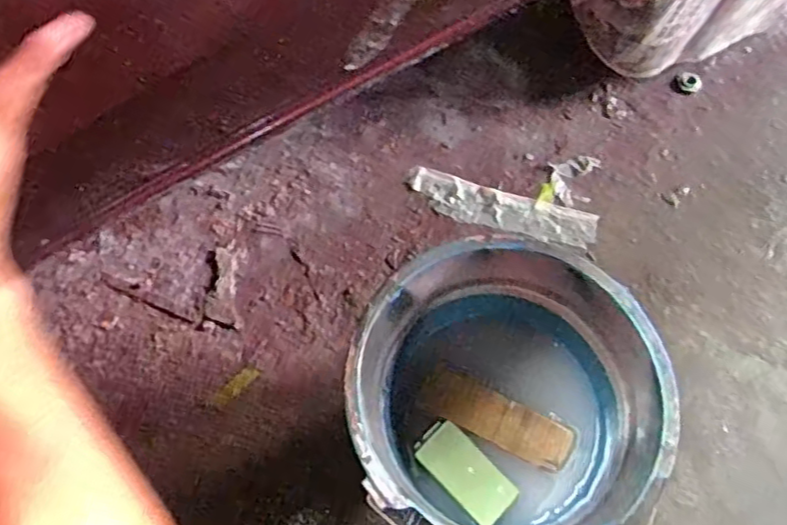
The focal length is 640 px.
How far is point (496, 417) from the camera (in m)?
0.66
